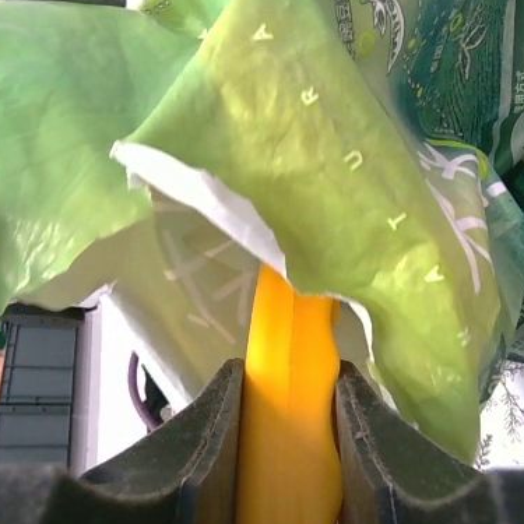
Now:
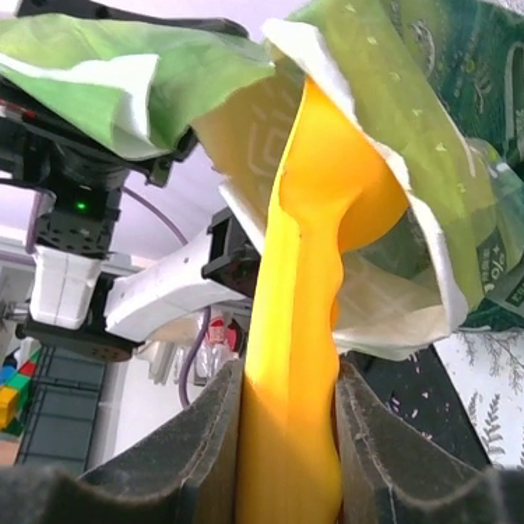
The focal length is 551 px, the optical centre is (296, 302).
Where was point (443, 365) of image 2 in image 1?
hidden
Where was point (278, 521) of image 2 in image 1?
moved
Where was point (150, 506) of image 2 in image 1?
on the gripper
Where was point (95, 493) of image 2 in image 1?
on the gripper
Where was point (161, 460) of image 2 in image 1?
on the gripper
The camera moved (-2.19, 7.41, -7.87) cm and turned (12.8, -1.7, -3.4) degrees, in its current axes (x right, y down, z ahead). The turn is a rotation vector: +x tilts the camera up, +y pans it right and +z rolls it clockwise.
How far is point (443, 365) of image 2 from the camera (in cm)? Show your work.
Same point in image 1: hidden, so can't triangulate
Depth by eye ≈ 38.6 cm
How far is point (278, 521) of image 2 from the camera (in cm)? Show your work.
Same point in image 1: it moved, so can't triangulate
Depth by eye ≈ 10.6 cm
